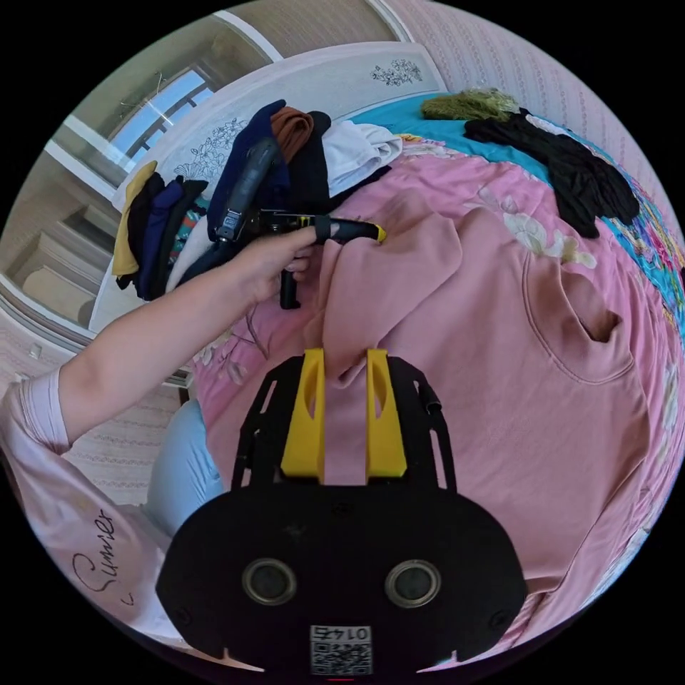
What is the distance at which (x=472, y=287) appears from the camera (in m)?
0.183

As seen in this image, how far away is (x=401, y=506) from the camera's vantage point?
4.3cm

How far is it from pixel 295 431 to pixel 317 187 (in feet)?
1.172

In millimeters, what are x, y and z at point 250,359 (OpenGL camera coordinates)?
(-148, -17, -313)

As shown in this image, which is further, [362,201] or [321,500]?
[362,201]

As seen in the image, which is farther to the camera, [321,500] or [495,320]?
[495,320]

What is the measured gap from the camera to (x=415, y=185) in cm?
28.0

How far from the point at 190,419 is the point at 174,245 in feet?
1.474

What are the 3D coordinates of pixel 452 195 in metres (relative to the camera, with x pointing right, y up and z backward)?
(0.183, 0.251, -0.243)

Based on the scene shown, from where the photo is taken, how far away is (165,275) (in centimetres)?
39.6

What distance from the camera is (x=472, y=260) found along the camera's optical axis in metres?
0.180

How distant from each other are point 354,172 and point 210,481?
73.5 cm

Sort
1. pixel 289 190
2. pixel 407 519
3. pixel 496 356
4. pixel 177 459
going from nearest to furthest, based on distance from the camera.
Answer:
pixel 407 519 < pixel 496 356 < pixel 289 190 < pixel 177 459

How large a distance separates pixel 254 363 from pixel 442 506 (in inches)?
12.44

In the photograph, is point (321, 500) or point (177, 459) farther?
point (177, 459)

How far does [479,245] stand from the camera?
0.177 metres

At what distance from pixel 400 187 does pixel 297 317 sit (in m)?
0.307

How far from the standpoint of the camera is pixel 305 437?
0.228ft

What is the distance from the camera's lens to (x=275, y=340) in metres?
0.296

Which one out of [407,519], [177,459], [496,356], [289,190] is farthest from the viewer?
[177,459]

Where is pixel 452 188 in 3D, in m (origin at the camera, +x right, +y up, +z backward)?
(0.191, 0.275, -0.247)

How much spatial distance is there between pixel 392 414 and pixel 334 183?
1.244 ft

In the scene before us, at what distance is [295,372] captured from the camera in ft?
0.324
